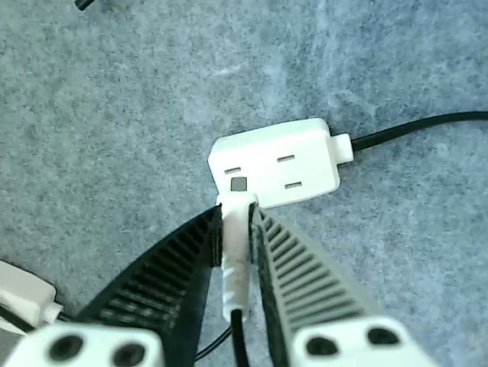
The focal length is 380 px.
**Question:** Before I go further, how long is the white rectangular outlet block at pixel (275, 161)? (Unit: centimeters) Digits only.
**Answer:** 5.7

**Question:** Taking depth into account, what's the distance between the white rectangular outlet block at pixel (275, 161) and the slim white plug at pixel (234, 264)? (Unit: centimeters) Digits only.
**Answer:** 4.3

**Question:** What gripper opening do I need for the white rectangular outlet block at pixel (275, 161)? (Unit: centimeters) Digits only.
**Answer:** 3.3

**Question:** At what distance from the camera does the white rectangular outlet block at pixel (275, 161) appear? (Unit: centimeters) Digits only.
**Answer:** 15.0

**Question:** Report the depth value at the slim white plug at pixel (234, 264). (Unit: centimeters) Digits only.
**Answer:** 13.0

